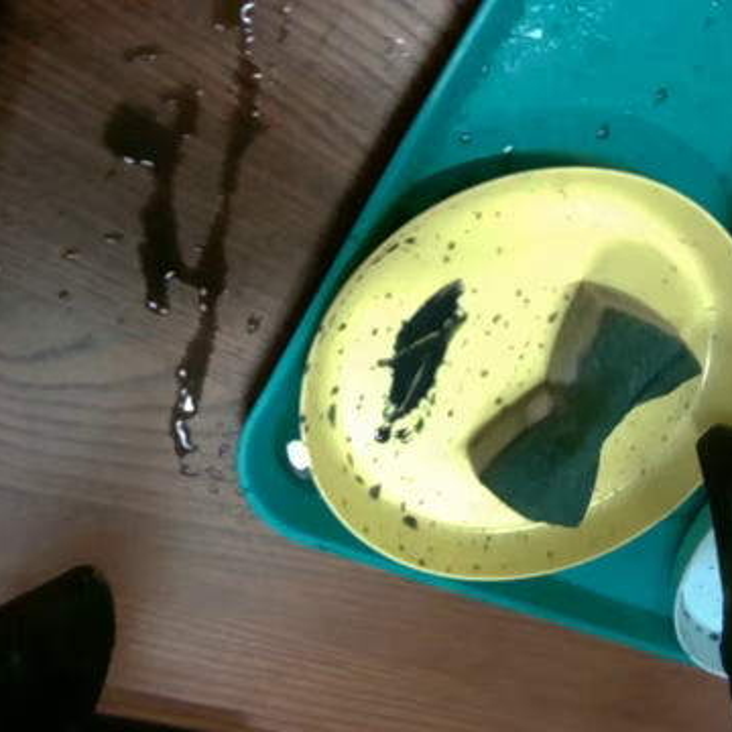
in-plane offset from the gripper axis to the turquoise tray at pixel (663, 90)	8.5 cm right; 5.9 cm up
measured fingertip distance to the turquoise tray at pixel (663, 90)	20.3 cm
